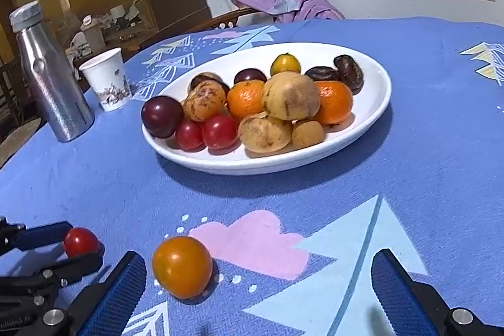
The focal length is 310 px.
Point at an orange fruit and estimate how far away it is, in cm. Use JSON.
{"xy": [182, 267], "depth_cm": 16.7}
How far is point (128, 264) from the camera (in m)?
0.101
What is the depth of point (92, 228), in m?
0.250
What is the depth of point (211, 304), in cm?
17.9
